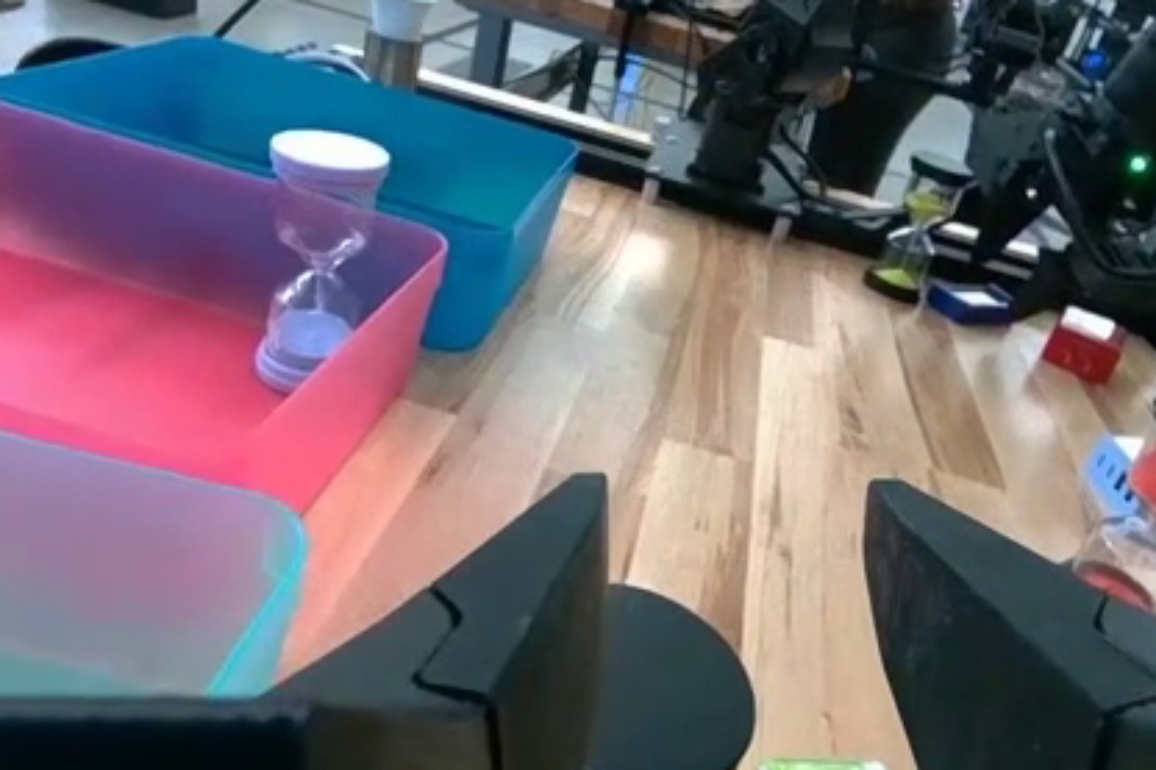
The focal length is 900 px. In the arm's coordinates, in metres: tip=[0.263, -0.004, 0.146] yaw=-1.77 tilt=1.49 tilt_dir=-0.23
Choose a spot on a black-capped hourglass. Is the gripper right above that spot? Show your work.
Black-capped hourglass: pixel (662, 713)
Going straight down, the gripper lands: below the image
Error right in the image ≈ 0.005 m
Error up in the image ≈ 0.024 m
Image right, in the arm's axes = (cos(yaw), sin(yaw)) = (cos(-1.77), sin(-1.77)) = (-0.198, -0.980)
Image up, in the arm's axes = (-sin(yaw), cos(yaw)) = (0.980, -0.198)
Move = error right × image right + error up × image up = 0.005 × (-0.198, -0.980) + 0.024 × (0.980, -0.198) = (0.023, -0.010) m
Goal = tip + move = (0.263, -0.004) + (0.023, -0.010) = (0.286, -0.014) m
Distance to move = √(0.023² + (-0.010)²) = 0.025 m
Lined up (within 0.02 m)? 0.025 ≥ 0.02, so no
